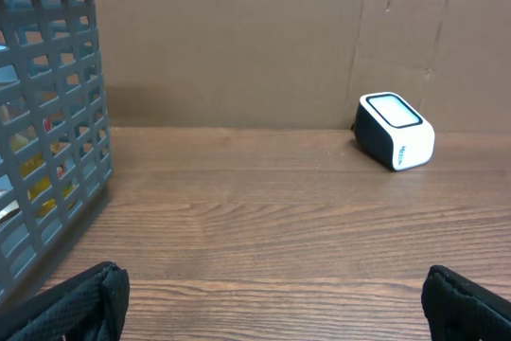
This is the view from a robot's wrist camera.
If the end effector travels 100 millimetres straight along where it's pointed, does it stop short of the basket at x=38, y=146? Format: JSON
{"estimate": true}
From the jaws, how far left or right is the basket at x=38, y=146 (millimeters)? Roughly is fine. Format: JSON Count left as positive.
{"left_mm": 184}
